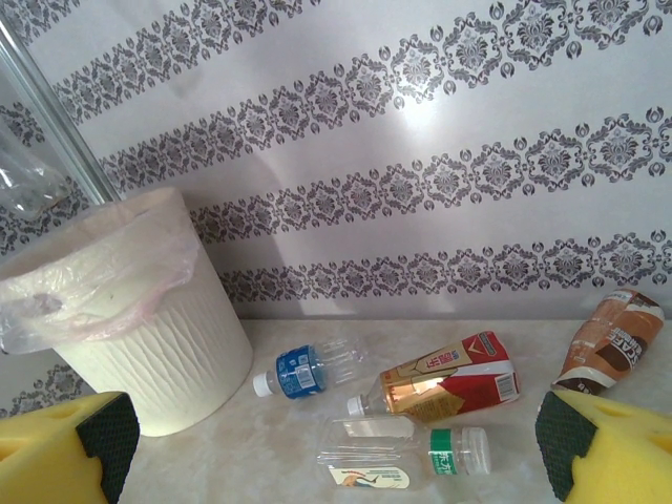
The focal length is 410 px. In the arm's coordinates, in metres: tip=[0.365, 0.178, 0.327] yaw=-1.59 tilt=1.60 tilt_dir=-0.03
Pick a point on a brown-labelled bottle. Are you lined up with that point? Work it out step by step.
Brown-labelled bottle: pixel (620, 336)
Going straight down, the gripper lands: below the picture
Offset right in the picture ≈ 0.203 m
Offset up in the picture ≈ 0.263 m
Picture right, in the arm's axes = (cos(yaw), sin(yaw)) = (cos(-1.59), sin(-1.59)) = (-0.019, -1.000)
Picture up, in the arm's axes = (-sin(yaw), cos(yaw)) = (1.000, -0.019)
Move = offset right · picture right + offset up · picture up = 0.203 · (-0.019, -1.000) + 0.263 · (1.000, -0.019) = (0.259, -0.208) m
New position = tip + move = (0.365, 0.178) + (0.259, -0.208) = (0.624, -0.030) m
Length of the move = √(0.259² + (-0.208)²) = 0.332 m
Lined up (within 0.02 m)? 0.332 ≥ 0.02, so no
